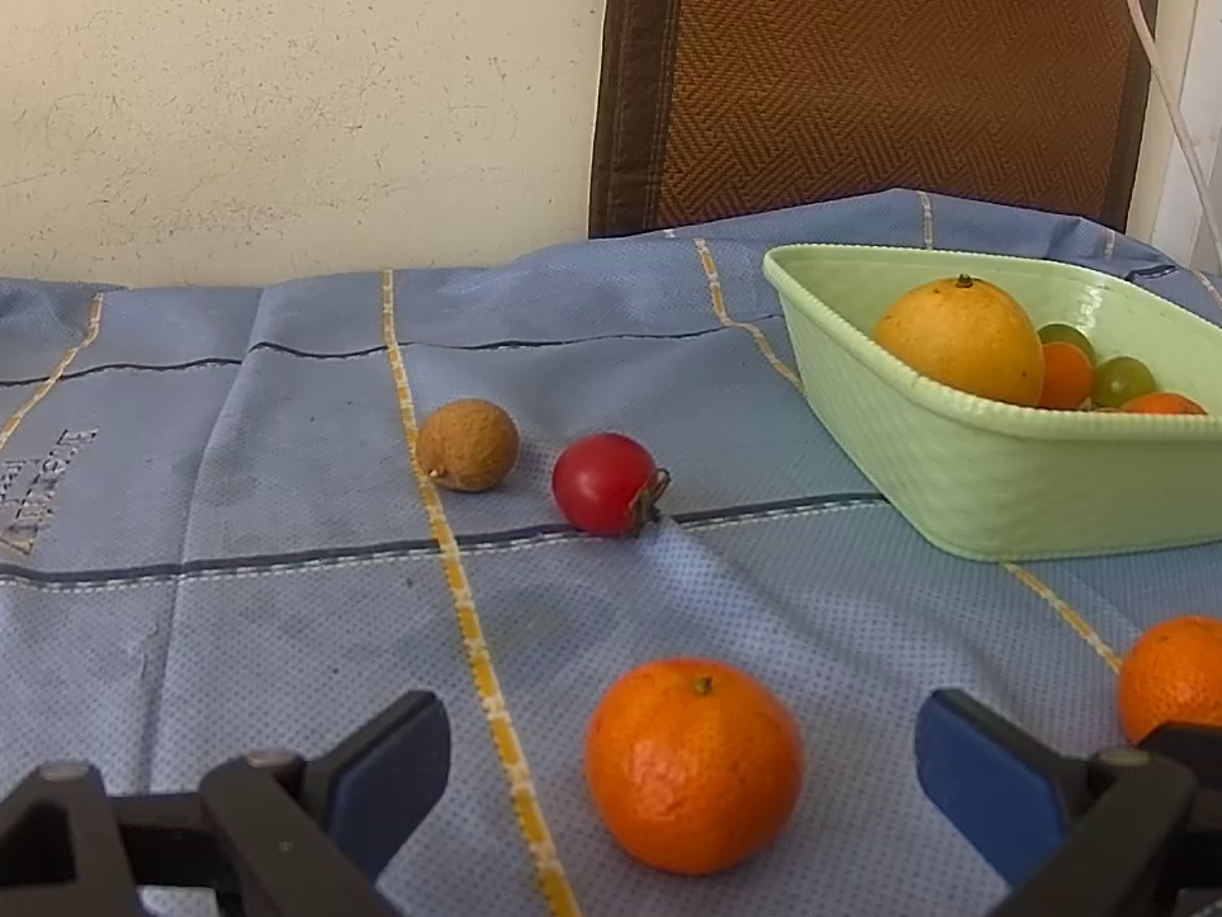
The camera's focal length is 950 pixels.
1. When the red fruit at (x=605, y=476) is moved to the pale green basket at (x=991, y=481), does it go right or left in the photo?
Right
2. Is the red fruit at (x=605, y=476) under 19 millimetres wide? True or false?
False
3. Is the tangerine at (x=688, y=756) narrow enough to fit in a gripper that opens to 20 millimetres? True or false?
False
4. In terms of the image's left and right, which way does the tangerine go to reach the pale green basket at (x=991, y=481)?
Right
5. Is the tangerine down or up from the red fruit at (x=605, y=476), going by the image?
Down
6. In the image, to move the pale green basket at (x=991, y=481) to the tangerine, is the direction down or up?
Down
7. compared to the tangerine, is the red fruit at (x=605, y=476) farther from or closer to the camera?
Farther
8. does moving the tangerine to the pale green basket at (x=991, y=481) mean bringing it closer to the camera or farther from the camera?
Farther
